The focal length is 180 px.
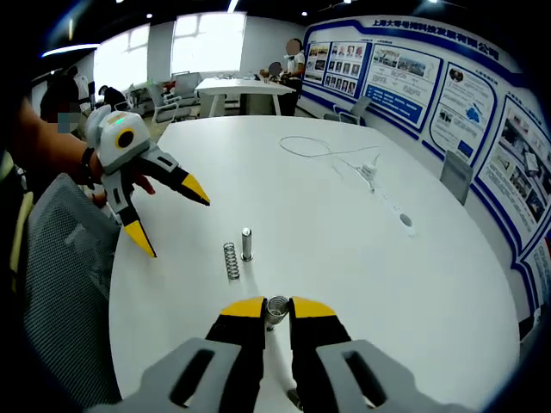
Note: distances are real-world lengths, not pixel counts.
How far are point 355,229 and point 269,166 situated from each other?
24.7 cm

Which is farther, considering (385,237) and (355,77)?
(355,77)

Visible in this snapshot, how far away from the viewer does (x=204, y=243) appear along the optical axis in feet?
0.833

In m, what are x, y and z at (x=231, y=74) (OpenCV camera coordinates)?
(-1.071, -3.107, 3.105)

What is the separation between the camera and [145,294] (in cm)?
17.7

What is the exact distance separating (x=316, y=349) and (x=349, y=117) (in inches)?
107.31

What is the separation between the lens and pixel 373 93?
194.0 cm

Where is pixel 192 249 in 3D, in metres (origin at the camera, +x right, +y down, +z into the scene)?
(-0.127, 0.055, 0.243)

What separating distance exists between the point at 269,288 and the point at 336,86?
3.552m

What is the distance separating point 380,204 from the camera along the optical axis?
15.27 inches

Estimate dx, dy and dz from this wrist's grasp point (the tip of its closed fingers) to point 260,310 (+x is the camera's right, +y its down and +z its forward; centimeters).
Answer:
(-1.4, -1.1, -4.1)

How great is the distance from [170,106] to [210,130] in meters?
1.903

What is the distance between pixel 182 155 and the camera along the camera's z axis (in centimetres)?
42.5

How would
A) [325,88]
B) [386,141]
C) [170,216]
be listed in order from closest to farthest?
[170,216]
[386,141]
[325,88]

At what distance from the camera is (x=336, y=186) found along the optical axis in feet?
1.343

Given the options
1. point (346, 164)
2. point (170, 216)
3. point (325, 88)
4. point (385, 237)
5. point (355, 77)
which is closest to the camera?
point (170, 216)

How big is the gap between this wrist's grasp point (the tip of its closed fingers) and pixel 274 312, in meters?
0.016

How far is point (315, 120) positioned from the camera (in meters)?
0.823

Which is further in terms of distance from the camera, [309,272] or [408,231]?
[408,231]

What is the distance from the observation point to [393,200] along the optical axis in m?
0.412

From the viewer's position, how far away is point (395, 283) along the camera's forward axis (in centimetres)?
24.2

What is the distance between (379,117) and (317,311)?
2.754m

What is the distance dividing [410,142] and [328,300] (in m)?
2.329

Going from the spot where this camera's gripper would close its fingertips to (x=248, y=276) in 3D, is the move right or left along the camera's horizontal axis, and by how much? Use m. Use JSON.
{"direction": "left", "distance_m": 0.045}

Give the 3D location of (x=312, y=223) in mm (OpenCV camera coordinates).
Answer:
(58, 19, 314)

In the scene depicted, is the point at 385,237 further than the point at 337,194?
No

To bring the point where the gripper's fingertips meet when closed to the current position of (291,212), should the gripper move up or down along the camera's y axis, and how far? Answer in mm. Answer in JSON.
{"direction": "up", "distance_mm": 62}
